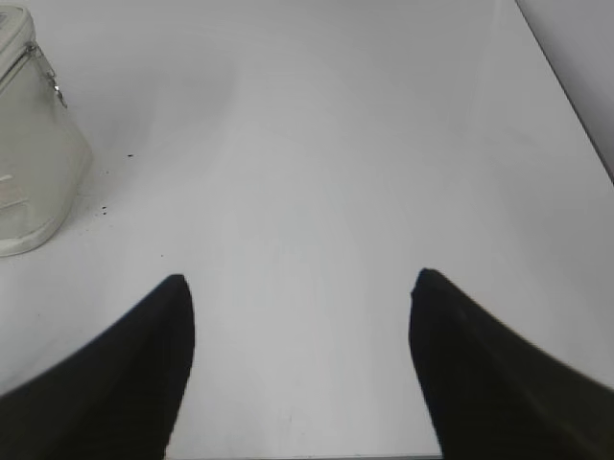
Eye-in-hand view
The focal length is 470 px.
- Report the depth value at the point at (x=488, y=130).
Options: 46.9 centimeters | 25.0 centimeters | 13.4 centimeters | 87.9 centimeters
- 46.9 centimeters
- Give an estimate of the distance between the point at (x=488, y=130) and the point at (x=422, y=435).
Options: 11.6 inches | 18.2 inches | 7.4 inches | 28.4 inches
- 11.6 inches
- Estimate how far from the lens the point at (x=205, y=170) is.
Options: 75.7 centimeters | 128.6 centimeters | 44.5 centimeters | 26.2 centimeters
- 44.5 centimeters
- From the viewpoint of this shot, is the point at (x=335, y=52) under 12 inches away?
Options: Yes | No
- No
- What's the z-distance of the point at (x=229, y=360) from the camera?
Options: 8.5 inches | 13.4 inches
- 13.4 inches
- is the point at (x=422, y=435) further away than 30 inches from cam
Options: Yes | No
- No
